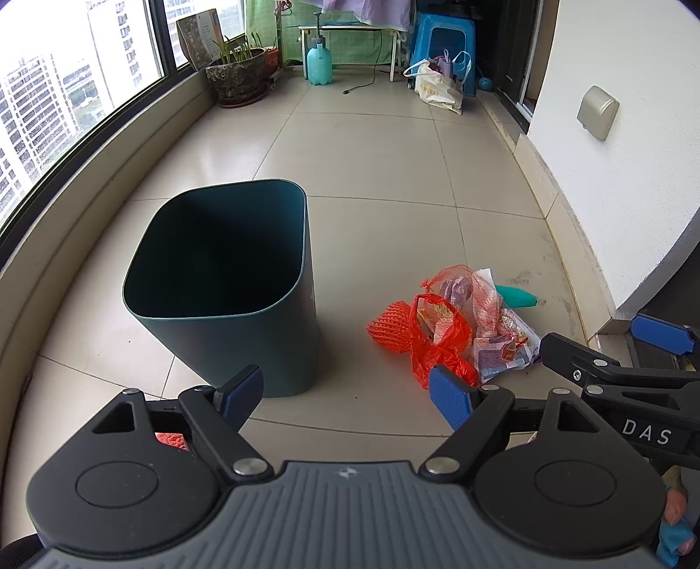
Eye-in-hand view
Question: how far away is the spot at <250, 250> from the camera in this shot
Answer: 51.7 cm

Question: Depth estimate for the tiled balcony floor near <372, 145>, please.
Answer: 103.3 cm

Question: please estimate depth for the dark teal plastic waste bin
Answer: 56.7 cm

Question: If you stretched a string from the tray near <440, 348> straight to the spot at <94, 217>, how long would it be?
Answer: I can't tell, because I don't see any tray.

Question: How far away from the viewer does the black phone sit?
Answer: I don't see a black phone.

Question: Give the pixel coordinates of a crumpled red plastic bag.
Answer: <438, 346>

